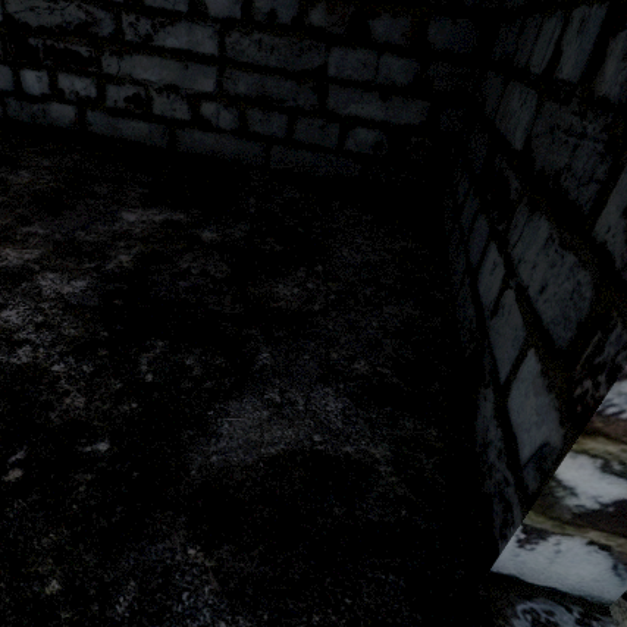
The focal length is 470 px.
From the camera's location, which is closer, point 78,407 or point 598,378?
point 598,378

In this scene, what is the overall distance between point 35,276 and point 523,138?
2.16 metres

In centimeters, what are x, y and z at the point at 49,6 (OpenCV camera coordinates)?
(-214, -244, 383)

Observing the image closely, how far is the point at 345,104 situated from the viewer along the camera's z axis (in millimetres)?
3813

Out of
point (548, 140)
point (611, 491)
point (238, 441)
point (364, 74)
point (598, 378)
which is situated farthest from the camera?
point (364, 74)

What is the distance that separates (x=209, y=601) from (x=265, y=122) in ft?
12.1

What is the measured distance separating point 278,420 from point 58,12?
4080 mm

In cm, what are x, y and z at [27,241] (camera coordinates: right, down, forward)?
(-150, -37, 239)

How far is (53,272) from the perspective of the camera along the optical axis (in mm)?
2166

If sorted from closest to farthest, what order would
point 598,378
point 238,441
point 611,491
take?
point 598,378 < point 611,491 < point 238,441

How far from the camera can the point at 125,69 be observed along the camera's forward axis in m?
3.96

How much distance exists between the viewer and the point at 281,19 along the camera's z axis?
362cm

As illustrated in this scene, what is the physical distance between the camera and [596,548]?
1.09 metres

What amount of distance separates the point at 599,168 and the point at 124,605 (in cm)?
149

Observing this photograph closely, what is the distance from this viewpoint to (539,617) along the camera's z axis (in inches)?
44.4

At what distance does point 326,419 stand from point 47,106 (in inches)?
165

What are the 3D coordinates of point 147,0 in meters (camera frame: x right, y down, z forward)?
(-1.29, -2.37, 3.70)

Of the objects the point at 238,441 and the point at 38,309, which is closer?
the point at 238,441

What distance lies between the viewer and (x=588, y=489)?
1.01 meters

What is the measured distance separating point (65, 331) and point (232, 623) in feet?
4.24

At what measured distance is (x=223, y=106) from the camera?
13.0ft

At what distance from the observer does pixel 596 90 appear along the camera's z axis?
133 centimetres

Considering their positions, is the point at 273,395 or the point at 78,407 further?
the point at 273,395
